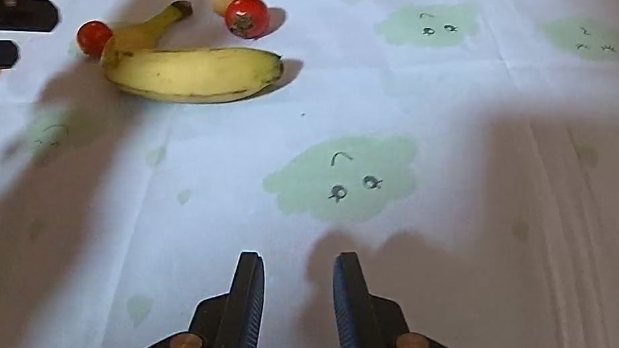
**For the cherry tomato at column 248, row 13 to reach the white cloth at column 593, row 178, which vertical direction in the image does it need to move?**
down

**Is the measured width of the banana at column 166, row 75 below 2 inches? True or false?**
true

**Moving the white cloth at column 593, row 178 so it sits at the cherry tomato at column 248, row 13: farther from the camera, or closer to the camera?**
farther

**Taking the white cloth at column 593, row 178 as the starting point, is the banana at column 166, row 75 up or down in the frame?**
up

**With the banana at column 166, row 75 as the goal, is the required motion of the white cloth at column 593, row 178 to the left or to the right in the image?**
left

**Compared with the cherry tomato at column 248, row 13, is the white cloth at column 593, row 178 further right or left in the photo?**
right

